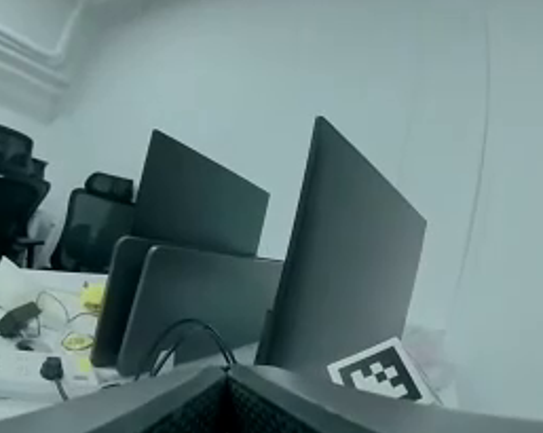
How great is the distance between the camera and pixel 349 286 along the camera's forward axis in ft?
1.562

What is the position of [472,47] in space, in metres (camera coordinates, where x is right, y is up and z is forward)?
(0.960, 0.777, 1.297)

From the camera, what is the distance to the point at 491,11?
49.90 inches

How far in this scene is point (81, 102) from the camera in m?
2.731

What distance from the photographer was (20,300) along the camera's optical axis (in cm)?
55.7

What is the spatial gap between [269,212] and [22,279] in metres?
1.191

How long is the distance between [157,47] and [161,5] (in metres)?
0.536

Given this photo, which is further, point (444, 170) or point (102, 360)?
point (444, 170)

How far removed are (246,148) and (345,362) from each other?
1596 mm

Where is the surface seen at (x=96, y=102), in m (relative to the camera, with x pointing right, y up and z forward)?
(-1.616, 1.079, 2.595)

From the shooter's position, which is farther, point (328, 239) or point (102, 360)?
point (102, 360)

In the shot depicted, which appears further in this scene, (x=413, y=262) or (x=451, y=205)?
(x=451, y=205)

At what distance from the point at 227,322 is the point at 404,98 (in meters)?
1.292

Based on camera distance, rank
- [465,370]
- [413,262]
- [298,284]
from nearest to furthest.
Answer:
[298,284] → [413,262] → [465,370]

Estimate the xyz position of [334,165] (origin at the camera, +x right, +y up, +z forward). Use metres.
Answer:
(0.078, 0.062, 0.389)

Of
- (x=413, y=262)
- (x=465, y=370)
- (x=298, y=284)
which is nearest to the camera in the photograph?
(x=298, y=284)

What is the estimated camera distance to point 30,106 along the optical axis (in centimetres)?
258.8

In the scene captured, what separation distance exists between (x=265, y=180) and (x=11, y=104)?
275.6 centimetres

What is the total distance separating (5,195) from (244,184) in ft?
3.661

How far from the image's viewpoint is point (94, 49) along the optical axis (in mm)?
2843

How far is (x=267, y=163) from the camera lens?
5.523 feet

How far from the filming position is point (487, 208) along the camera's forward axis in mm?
1190

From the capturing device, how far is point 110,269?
47.7 cm
